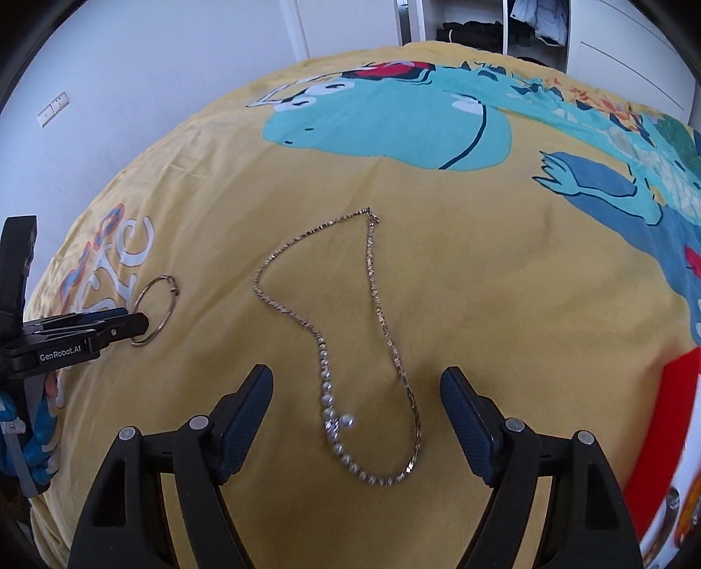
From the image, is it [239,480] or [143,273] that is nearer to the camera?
[239,480]

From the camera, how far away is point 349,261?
0.508ft

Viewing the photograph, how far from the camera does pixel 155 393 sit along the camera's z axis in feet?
0.437

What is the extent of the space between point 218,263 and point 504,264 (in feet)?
0.617

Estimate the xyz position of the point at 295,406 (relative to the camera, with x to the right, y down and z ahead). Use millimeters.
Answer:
(-29, 51, 118)

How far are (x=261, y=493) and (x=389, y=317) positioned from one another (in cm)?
11.0

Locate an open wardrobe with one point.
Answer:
(482, 26)

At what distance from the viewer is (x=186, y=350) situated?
5.73 inches

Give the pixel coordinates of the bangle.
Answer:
[169,279]

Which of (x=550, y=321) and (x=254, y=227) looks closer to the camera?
(x=550, y=321)

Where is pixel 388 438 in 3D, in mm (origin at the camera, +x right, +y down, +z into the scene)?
(14, 61, 106)

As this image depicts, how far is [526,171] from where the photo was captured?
0.585 feet

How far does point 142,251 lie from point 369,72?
1.664 ft

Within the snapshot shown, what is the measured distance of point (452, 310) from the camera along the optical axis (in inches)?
5.11

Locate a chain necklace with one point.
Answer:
[326,385]

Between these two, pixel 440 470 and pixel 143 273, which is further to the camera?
pixel 143 273

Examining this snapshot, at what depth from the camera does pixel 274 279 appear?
0.158 m

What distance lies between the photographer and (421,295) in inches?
5.38

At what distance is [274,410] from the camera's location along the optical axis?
0.390ft

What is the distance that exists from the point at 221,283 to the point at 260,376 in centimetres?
9.4
